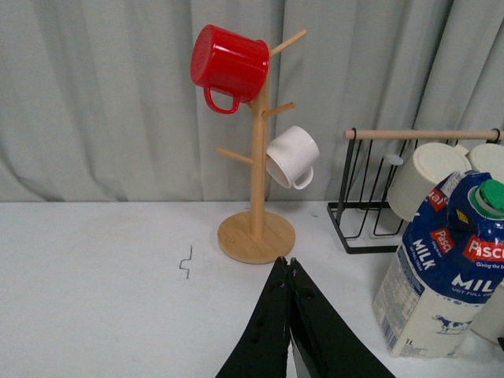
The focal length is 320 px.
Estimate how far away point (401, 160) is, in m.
0.41
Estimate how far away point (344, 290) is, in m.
0.43
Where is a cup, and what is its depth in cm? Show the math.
Location: (230, 63)
Opposite edges: (191, 61), (263, 83)
Span in pixels = sqrt((263 - 191)**2 + (83 - 61)**2) = 75 px
Actual span ~ 8.4 cm
Distance from the camera = focal length * actual span / span in pixels = 320 * 8.4 / 75 = 35.8 cm
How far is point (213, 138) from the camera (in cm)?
50.6
